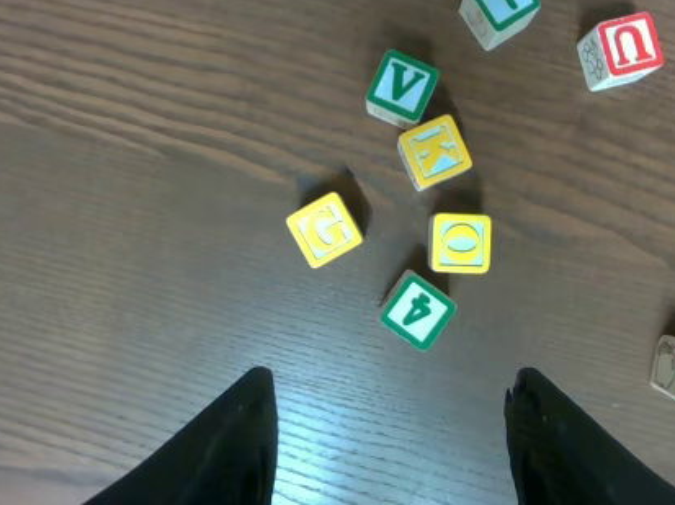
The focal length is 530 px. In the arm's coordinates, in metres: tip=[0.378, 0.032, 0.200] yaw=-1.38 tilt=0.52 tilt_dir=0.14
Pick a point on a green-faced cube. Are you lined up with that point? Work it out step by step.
Green-faced cube: pixel (401, 93)
Going straight down, the gripper lands at: (374, 294)
Error right in the image ≈ 0.012 m
Error up in the image ≈ 0.106 m
Image right, in the arm's axes = (cos(yaw), sin(yaw)) = (cos(-1.38), sin(-1.38)) = (0.190, -0.982)
Image up, in the arm's axes = (-sin(yaw), cos(yaw)) = (0.982, 0.190)
Move = error right × image right + error up × image up = 0.012 × (0.190, -0.982) + 0.106 × (0.982, 0.190) = (0.106, 0.008) m
New position = tip + move = (0.378, 0.032) + (0.106, 0.008) = (0.484, 0.040) m
Distance to move = √(0.106² + 0.008²) = 0.106 m
Lined up (within 0.02 m)? 0.106 ≥ 0.02, so no
